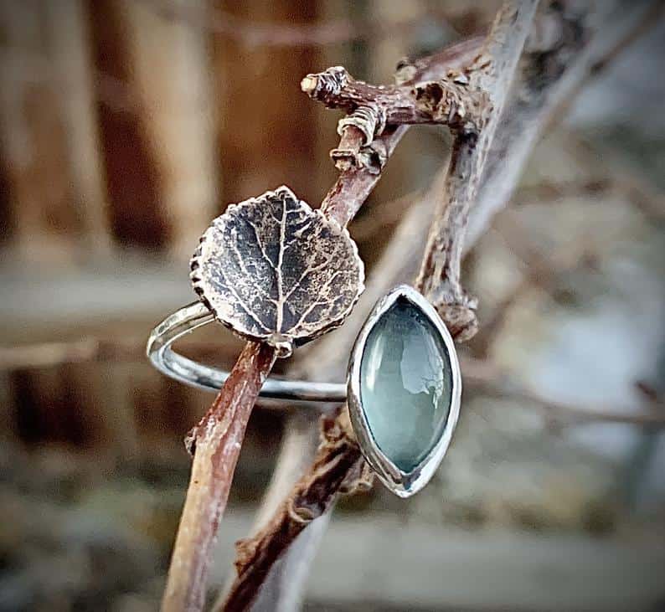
the aspen leaf charm range from camera = 9 cm
3D distance between the silver ring located at (x=218, y=375) and the aquamarine gemstone located at (x=405, y=384) = 3 cm
camera depth of the aquamarine gemstone located at (x=405, y=384) = 10 cm
farther object (the silver bezel setting | the silver ring) = The silver ring
nearer to lens (the silver jewelry located at (x=310, y=300) / point (x=555, y=69)) = The silver jewelry located at (x=310, y=300)
